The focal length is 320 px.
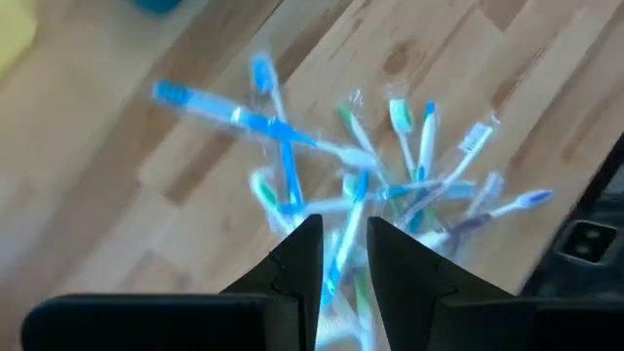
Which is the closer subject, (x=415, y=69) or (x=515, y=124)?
(x=415, y=69)

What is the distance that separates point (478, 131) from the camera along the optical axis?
12.18 inches

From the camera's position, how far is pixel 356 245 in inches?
11.21

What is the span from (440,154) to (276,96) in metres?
0.163

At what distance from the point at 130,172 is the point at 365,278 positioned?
0.217m

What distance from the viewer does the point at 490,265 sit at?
0.318m

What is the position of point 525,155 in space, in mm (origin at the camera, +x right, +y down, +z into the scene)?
(218, -23, 323)

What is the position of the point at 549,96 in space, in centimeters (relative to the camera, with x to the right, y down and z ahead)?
(24.7, -8.6, 32.7)

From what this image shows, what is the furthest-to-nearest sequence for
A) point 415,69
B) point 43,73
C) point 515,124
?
1. point 515,124
2. point 415,69
3. point 43,73

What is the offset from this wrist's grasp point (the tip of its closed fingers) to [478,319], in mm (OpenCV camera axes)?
(13, 0, -66)

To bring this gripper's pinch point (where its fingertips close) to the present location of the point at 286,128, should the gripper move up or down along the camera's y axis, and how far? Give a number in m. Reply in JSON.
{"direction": "up", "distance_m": 0.062}

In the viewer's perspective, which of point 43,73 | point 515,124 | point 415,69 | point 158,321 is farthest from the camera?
point 515,124

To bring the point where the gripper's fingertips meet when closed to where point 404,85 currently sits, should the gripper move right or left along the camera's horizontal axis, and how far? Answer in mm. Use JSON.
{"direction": "right", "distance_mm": 73}

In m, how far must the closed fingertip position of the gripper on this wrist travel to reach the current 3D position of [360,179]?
0.178

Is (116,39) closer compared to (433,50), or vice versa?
(116,39)

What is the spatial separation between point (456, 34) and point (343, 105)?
5.33 inches

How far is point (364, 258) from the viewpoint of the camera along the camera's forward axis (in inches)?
11.28

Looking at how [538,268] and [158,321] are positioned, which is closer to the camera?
[158,321]

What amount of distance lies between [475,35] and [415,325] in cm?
32.5

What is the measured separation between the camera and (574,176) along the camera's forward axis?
0.338 m

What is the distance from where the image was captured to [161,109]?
0.248 meters

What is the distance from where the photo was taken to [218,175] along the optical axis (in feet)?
0.852

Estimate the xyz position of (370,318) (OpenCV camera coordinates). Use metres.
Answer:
(0.052, 0.129, 0.290)

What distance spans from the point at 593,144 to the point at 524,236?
132 millimetres

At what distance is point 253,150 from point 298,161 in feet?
0.128

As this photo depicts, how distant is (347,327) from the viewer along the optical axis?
0.934 feet

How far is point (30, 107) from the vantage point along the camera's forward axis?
0.229m
